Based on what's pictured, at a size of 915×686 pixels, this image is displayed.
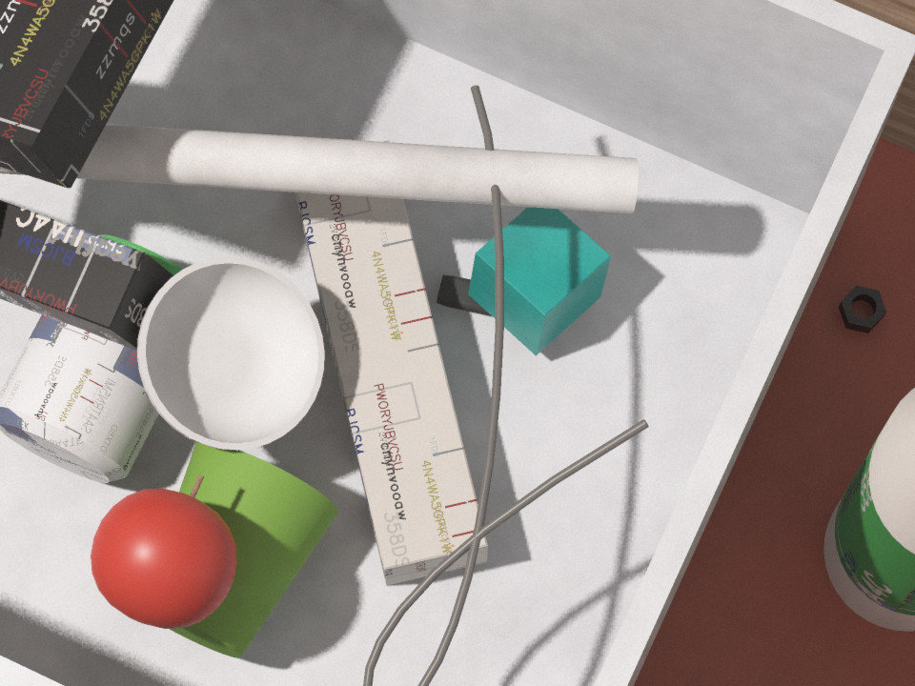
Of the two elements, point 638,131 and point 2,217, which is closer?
point 2,217

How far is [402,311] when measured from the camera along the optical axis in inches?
51.01

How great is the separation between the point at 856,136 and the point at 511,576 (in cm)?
29.2

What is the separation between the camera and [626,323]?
1.335m

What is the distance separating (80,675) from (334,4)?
13.94 inches

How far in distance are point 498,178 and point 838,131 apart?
0.505 ft

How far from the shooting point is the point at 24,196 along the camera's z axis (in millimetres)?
1353

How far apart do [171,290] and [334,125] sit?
0.161 metres

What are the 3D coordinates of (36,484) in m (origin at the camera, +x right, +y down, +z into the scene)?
(-0.199, 0.067, 1.313)

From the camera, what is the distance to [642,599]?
1078mm

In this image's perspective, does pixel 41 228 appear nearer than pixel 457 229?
Yes

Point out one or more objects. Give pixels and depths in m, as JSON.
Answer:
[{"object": "block", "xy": [540, 275], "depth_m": 1.285}, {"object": "box", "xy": [392, 381], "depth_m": 1.286}]

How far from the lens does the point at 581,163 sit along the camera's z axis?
4.056 ft

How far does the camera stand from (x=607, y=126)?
1363 millimetres

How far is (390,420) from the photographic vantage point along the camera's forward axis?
1281 mm

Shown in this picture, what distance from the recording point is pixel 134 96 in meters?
1.367

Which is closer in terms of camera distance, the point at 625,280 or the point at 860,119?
the point at 860,119

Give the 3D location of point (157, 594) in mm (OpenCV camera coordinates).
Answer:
(-127, 107, 1178)
